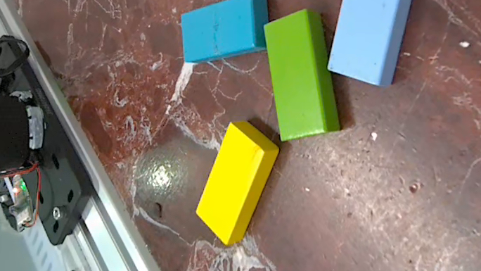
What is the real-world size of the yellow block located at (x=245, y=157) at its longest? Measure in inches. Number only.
2.5
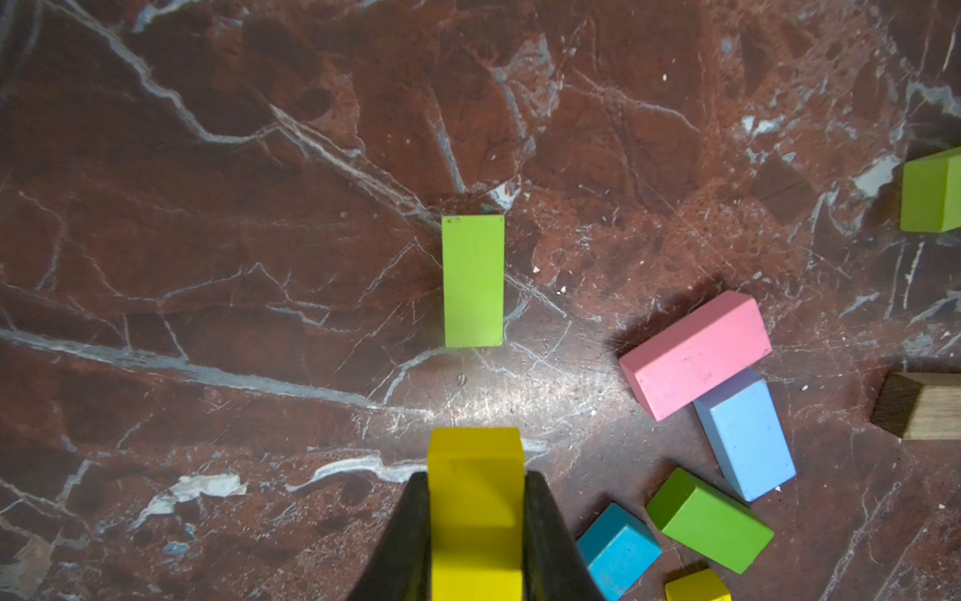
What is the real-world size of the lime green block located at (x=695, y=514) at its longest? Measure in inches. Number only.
2.5
